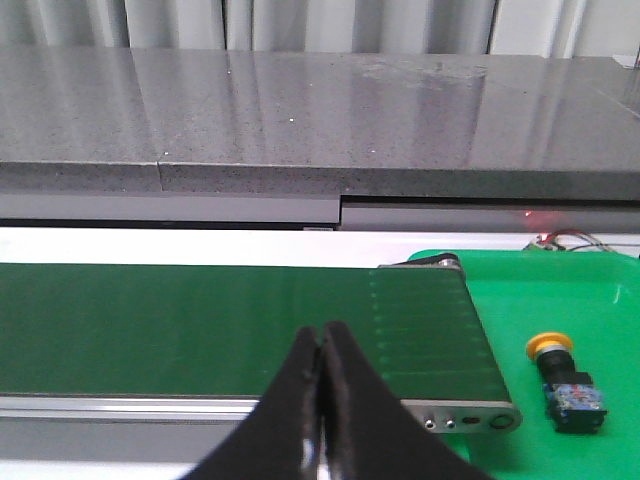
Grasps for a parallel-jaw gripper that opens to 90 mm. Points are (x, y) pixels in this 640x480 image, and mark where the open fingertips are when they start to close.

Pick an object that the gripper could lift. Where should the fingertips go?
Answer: [[520, 382], [605, 403]]

